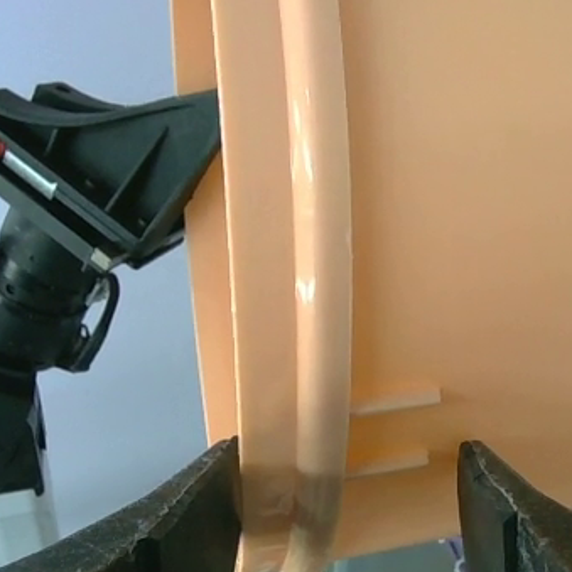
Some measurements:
The large container @ (569, 213): how far in front of the fingers, along the direction the hand points in mm?
Answer:
31 mm
Are you pointing at the large container @ (569, 213) closely enough that the miss is under 40 mm?
Answer:
No
